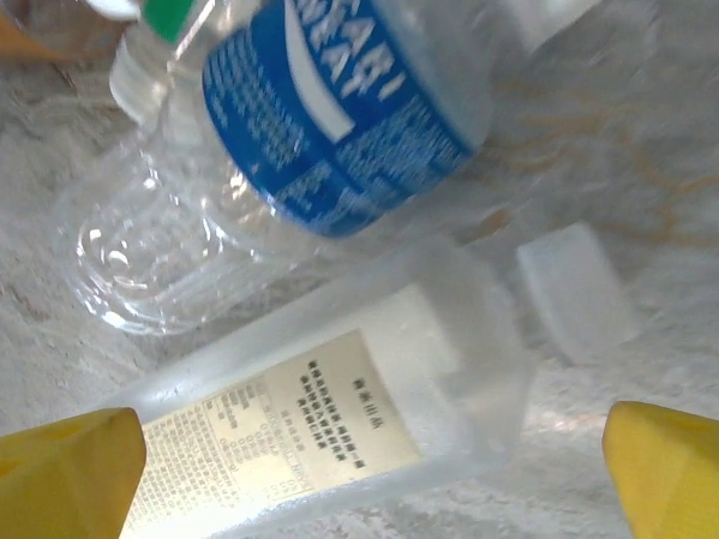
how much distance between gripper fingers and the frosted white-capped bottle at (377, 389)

Around 0.014 m to the frosted white-capped bottle at (377, 389).

